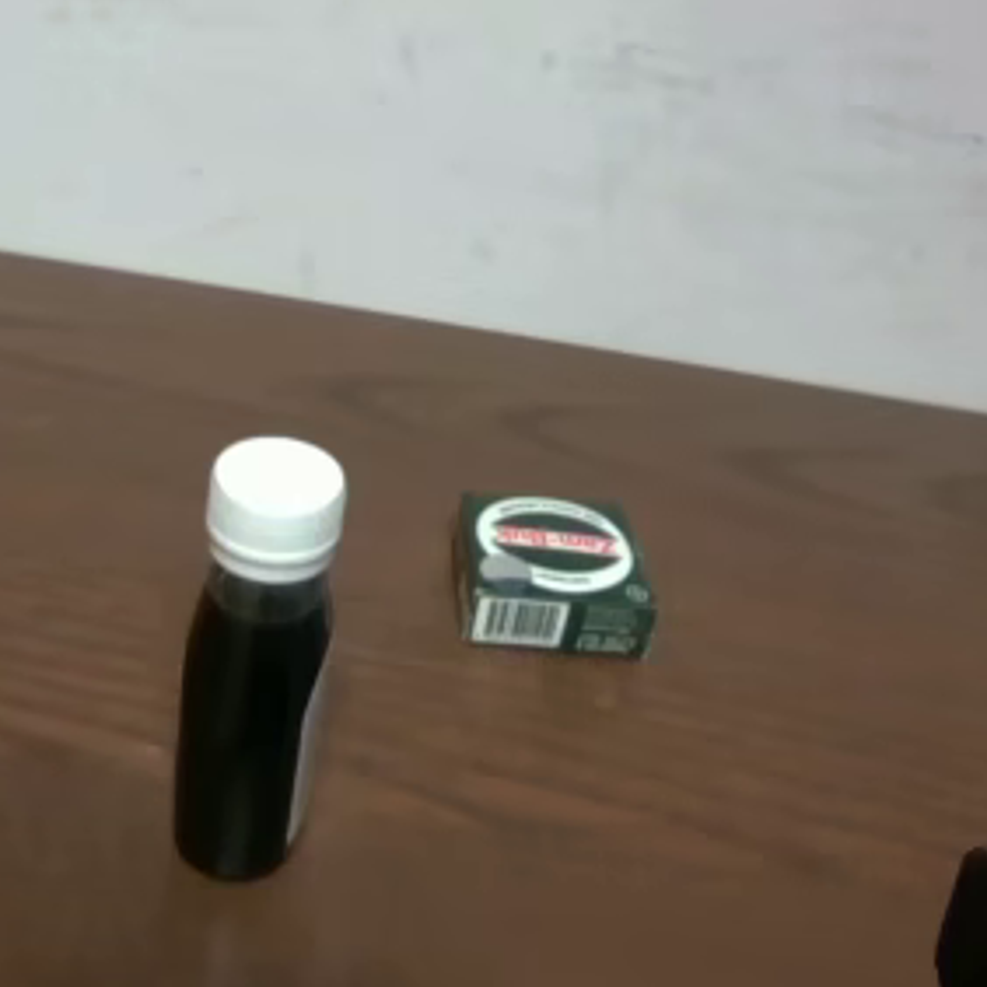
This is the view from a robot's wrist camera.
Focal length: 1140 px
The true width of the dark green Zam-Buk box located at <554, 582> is 7cm.
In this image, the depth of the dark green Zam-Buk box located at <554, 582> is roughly 38cm.
